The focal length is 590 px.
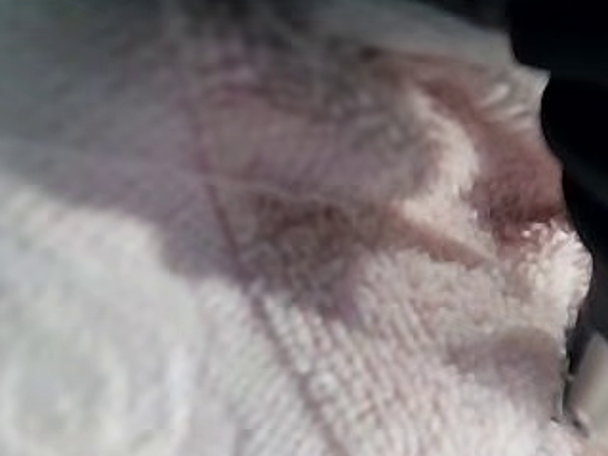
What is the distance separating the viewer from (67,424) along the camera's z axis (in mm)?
123

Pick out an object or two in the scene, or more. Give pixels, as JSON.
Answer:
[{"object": "cloth", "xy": [90, 390]}]

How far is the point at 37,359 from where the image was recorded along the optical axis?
0.128 metres

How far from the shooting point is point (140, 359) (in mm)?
122

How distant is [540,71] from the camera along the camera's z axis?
0.262 feet

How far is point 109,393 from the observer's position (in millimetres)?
123
